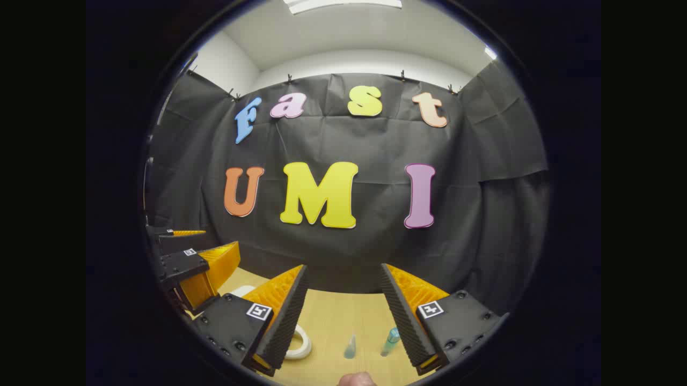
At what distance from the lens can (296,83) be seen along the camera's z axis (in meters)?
0.907

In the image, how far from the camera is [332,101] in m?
0.838

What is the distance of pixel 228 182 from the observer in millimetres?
915

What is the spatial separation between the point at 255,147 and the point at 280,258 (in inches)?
29.53

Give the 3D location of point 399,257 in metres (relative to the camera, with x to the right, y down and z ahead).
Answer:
(0.269, 0.244, 0.730)

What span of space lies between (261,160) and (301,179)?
31.1cm

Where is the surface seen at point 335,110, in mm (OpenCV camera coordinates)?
(-21, -623, 840)

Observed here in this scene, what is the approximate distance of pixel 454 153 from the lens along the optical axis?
76.2 cm

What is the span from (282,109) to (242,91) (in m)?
0.756

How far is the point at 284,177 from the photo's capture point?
2.819 feet

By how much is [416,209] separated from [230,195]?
1011mm

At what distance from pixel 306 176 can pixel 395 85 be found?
859 mm

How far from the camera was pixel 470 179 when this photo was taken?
0.754 meters

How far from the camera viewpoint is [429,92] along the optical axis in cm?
79.1

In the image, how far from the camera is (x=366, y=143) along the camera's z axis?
2.605ft

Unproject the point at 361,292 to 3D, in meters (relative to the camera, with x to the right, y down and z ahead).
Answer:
(0.106, 0.458, 0.760)

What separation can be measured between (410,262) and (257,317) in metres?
0.788

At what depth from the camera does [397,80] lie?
0.801 metres
